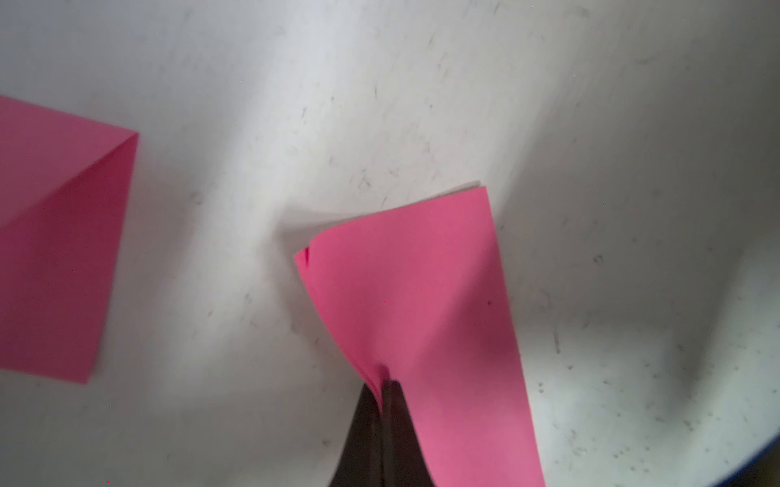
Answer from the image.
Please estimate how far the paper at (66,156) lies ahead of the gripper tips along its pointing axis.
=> about 1.5 cm
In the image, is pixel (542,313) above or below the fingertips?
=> above
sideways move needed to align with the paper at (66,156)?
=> 8.9 cm left
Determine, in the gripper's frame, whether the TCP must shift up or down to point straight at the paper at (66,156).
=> up
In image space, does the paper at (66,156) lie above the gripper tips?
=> yes
